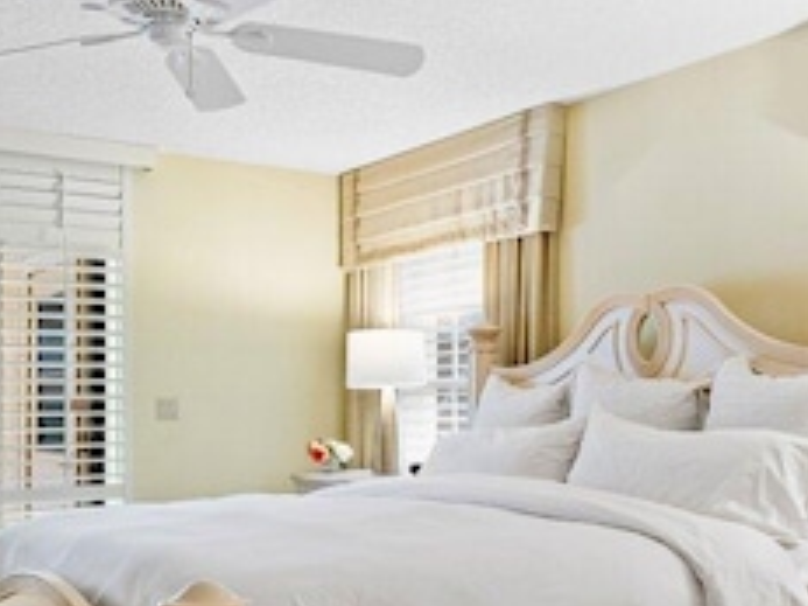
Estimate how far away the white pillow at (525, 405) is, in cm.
454.3
